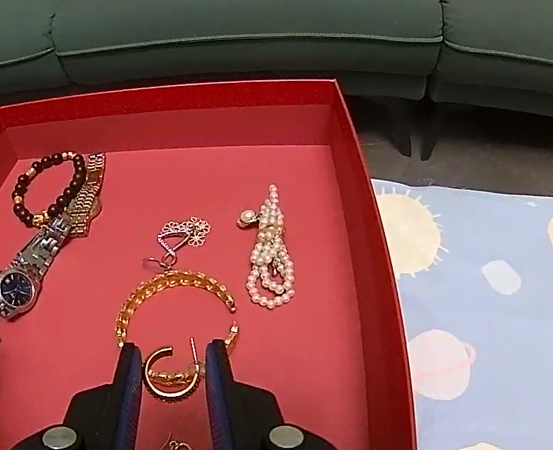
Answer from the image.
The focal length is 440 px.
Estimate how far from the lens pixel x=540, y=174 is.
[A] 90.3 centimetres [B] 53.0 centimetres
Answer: [A]
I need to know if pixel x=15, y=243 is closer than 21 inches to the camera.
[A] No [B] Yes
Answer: [B]
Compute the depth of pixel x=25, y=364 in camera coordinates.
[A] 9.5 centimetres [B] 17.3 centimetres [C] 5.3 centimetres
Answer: [B]
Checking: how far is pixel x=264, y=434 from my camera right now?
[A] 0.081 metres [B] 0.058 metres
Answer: [A]
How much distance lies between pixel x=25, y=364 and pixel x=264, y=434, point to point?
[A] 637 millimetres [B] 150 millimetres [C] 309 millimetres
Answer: [B]
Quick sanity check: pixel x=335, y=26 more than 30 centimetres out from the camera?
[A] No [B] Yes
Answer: [B]
